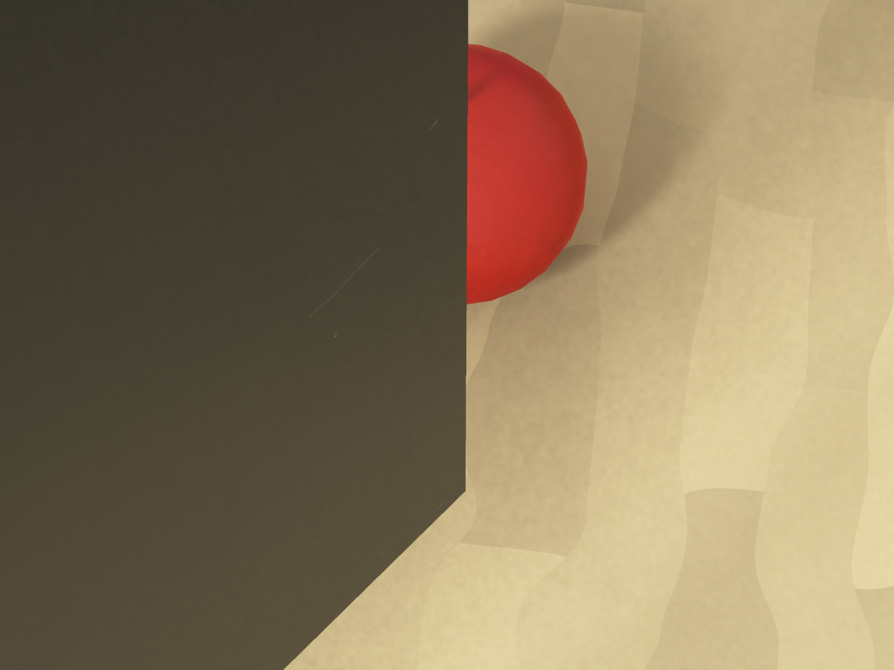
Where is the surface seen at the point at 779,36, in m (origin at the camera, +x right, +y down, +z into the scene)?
(0.084, -0.076, 0.641)

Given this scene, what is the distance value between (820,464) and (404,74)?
309 millimetres

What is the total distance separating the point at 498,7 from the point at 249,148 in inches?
14.69

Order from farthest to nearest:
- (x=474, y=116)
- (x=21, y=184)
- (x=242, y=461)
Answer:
1. (x=474, y=116)
2. (x=242, y=461)
3. (x=21, y=184)

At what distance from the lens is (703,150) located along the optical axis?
0.626 m

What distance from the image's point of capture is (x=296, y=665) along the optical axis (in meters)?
0.566

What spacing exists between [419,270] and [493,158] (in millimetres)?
220

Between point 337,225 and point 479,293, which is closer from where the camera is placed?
point 337,225

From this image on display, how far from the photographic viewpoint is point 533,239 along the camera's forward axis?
57.1cm

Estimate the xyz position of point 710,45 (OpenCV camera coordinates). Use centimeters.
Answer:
(6.7, -7.3, 64.0)

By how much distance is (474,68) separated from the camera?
57.3cm

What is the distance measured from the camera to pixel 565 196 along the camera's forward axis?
0.573m

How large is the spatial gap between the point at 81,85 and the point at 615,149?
392 mm

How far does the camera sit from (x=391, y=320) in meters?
0.349

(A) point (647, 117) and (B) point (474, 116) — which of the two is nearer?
(B) point (474, 116)

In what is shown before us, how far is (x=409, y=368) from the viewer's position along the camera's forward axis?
0.367 m

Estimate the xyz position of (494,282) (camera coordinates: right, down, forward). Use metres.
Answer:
(0.011, -0.012, 0.576)

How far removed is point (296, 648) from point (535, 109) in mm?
194

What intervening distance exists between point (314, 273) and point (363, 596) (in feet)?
0.869

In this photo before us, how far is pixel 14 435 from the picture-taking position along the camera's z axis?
11.05 inches

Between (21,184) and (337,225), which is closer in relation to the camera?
(21,184)

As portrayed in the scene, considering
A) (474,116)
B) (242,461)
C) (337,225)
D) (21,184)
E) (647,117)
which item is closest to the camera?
(21,184)

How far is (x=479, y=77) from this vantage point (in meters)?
0.571
